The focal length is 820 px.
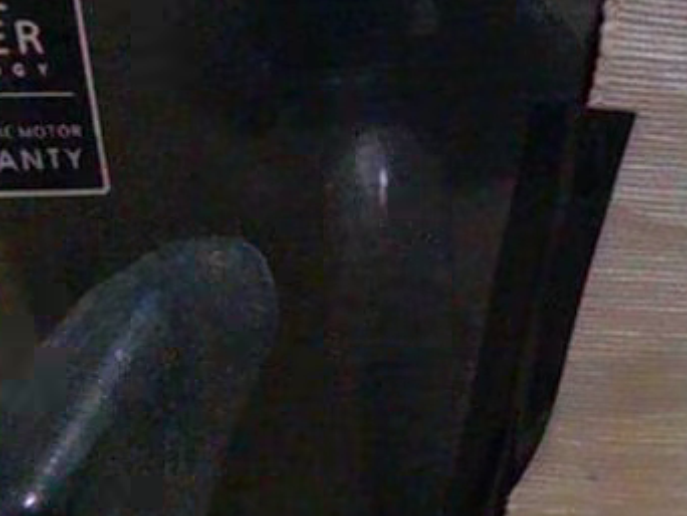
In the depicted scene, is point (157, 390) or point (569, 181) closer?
point (157, 390)

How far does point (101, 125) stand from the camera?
0.14 meters

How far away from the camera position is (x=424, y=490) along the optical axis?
19.3 cm

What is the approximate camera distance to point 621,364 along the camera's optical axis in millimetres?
178

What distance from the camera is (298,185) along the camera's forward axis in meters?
0.15

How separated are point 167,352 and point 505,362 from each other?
0.11m

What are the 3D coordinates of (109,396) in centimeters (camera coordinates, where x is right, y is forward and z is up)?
(-1.8, 6.7, -1.1)

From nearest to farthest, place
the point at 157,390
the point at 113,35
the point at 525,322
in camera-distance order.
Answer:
the point at 157,390 < the point at 113,35 < the point at 525,322

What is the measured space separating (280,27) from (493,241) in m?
0.06

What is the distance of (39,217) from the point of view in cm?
15.3

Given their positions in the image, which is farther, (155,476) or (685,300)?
(685,300)

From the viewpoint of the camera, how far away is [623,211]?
0.16 m

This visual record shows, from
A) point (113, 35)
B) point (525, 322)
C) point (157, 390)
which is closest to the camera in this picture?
point (157, 390)

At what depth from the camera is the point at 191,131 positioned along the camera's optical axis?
14.5 centimetres

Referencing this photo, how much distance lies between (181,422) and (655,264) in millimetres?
118

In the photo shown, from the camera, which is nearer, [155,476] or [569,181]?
[155,476]

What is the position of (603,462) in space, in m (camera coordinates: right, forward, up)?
(0.062, 0.193, -0.049)

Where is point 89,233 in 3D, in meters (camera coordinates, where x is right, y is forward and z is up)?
(-0.045, 0.155, 0.005)

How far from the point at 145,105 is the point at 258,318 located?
5.8cm

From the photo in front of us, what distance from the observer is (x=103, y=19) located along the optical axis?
135 mm

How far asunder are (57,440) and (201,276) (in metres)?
0.03

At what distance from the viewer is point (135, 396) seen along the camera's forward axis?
6.9 cm

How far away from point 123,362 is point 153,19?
8.1 centimetres
